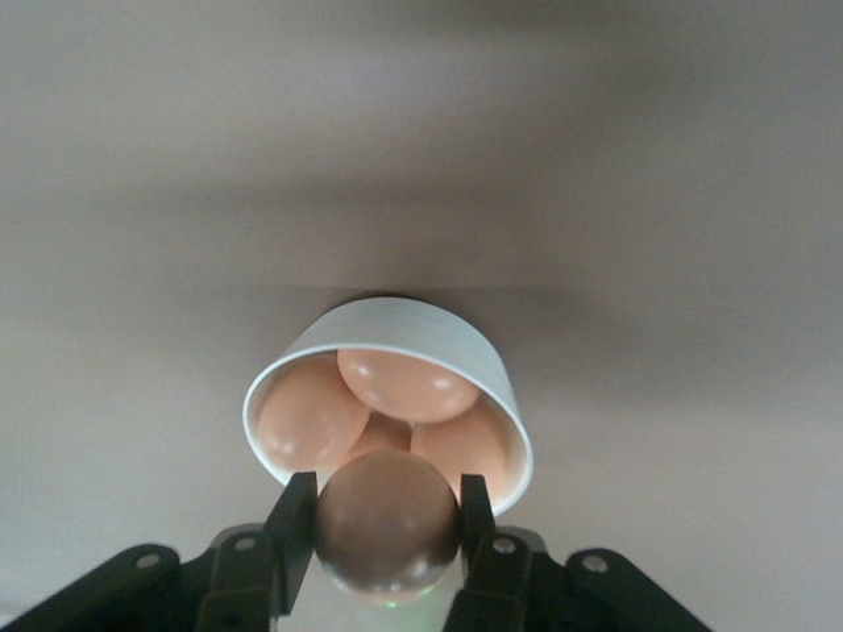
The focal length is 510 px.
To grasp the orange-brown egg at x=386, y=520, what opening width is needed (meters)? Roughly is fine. 0.04
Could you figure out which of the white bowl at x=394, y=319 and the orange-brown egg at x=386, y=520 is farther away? white bowl
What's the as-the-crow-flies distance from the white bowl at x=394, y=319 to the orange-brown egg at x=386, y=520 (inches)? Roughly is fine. 3
